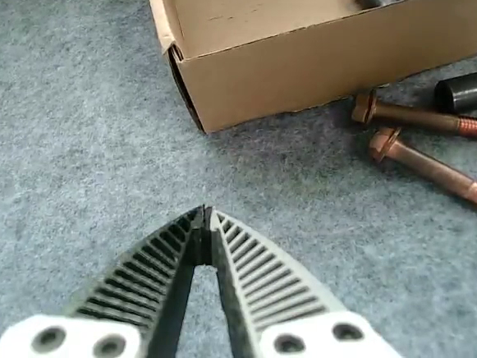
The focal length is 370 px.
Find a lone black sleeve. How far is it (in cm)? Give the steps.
Location: (462, 90)
Edge pixels: (458, 77), (467, 112)
Size in the image = sqrt((467 - 458)**2 + (112 - 77)**2) = 36 px
Real size ~ 1.7 cm
Distance = focal length * real size / size in the image = 370 * 1.7 / 36 = 17.5 cm
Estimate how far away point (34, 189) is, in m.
0.204
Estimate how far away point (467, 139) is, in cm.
17.4
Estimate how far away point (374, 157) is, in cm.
16.9
